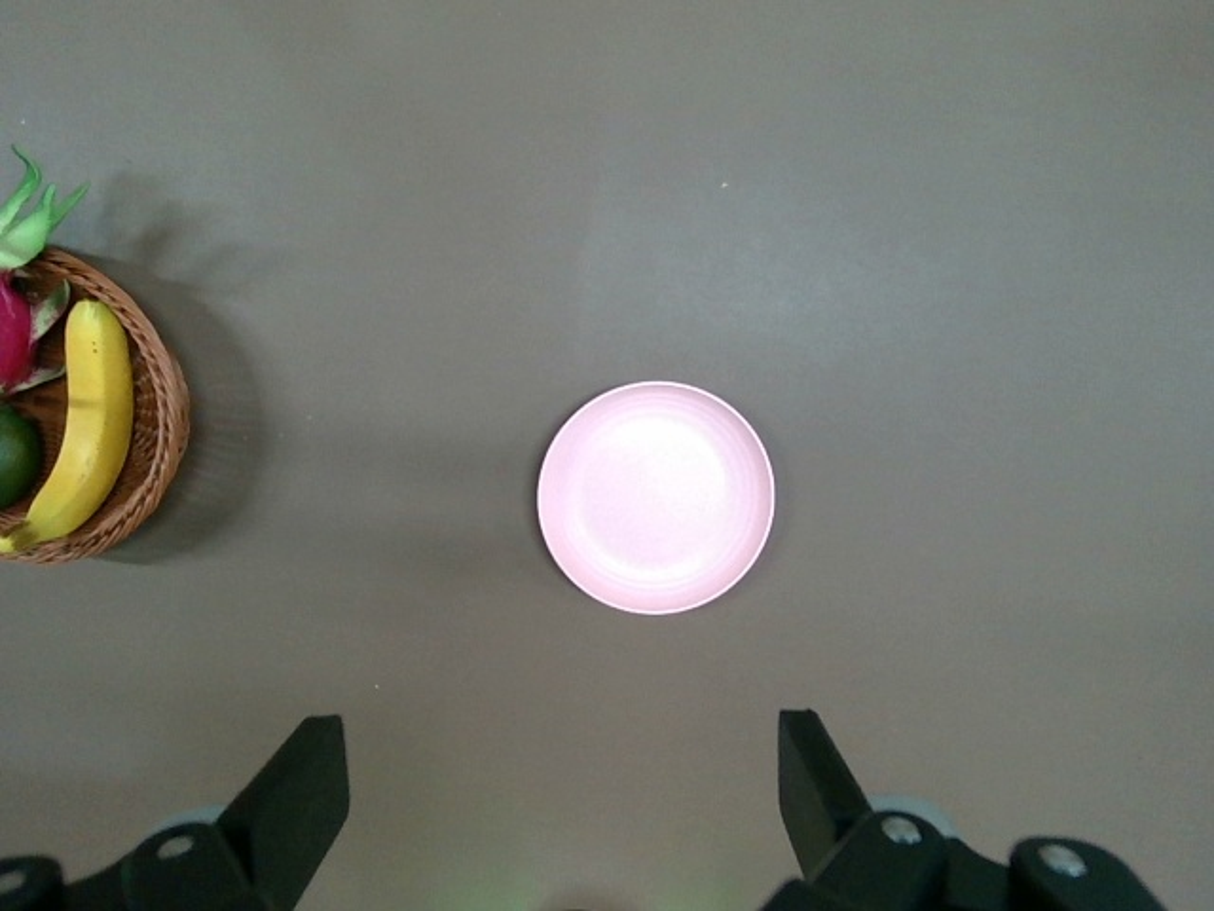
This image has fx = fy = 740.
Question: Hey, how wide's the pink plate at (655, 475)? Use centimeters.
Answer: Close to 19.8 cm.

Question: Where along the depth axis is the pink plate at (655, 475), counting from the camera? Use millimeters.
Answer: Estimated at 626 mm.

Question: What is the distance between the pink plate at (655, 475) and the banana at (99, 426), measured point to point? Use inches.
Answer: Around 17.4 in.

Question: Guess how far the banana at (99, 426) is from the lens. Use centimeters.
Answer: Approximately 56.5 cm.

